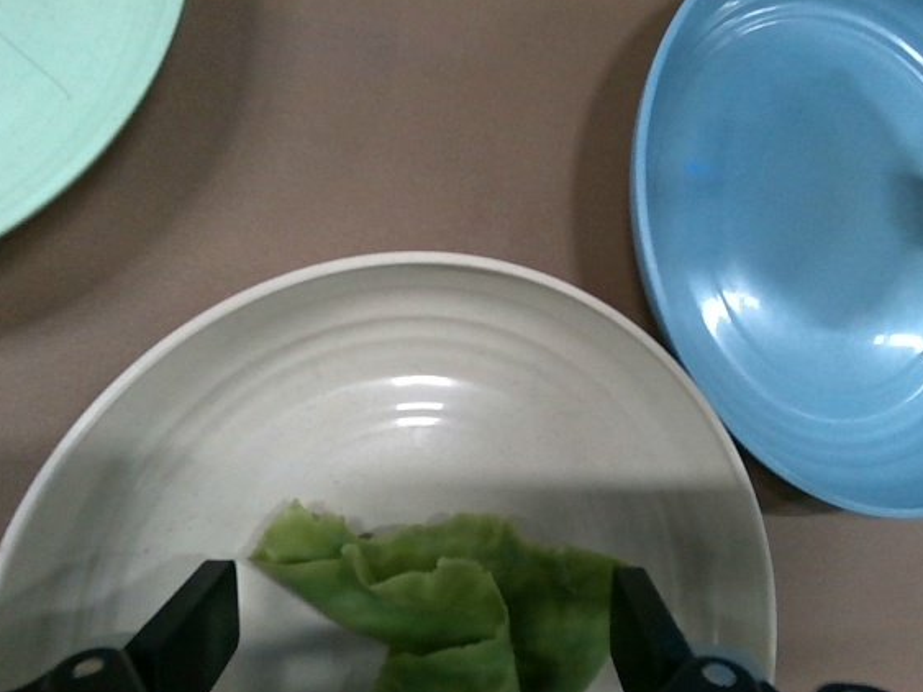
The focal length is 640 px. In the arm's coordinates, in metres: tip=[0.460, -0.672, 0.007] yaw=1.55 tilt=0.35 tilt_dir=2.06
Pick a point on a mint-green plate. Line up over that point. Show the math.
Mint-green plate: pixel (51, 41)
Spot straight below the gripper: (425, 596)
Offset right in the image: about -0.091 m
Offset up in the image: about 0.139 m
Image right, in the arm's axes = (cos(yaw), sin(yaw)) = (cos(1.55), sin(1.55)) = (0.021, 1.000)
Image up, in the arm's axes = (-sin(yaw), cos(yaw)) = (-1.000, 0.021)
Move = offset right * image right + offset up * image up = -0.091 * (0.021, 1.000) + 0.139 * (-1.000, 0.021) = (-0.141, -0.088) m
New position = tip + move = (0.460, -0.672) + (-0.141, -0.088) = (0.319, -0.760) m
Distance to move = sqrt((-0.141)^2 + (-0.088)^2) = 0.166 m
Lined up to begin with (within 0.02 m)? 0.166 >= 0.02, so no
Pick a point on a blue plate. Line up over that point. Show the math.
Blue plate: pixel (809, 243)
Spot straight below the gripper: (425, 596)
Offset right in the image: about 0.142 m
Offset up in the image: about 0.104 m
Image right, in the arm's axes = (cos(yaw), sin(yaw)) = (cos(1.55), sin(1.55)) = (0.021, 1.000)
Image up, in the arm's axes = (-sin(yaw), cos(yaw)) = (-1.000, 0.021)
Move = offset right * image right + offset up * image up = 0.142 * (0.021, 1.000) + 0.104 * (-1.000, 0.021) = (-0.101, 0.144) m
New position = tip + move = (0.460, -0.672) + (-0.101, 0.144) = (0.359, -0.528) m
Distance to move = sqrt((-0.101)^2 + 0.144^2) = 0.176 m
Lined up to begin with (within 0.02 m)? 0.176 >= 0.02, so no
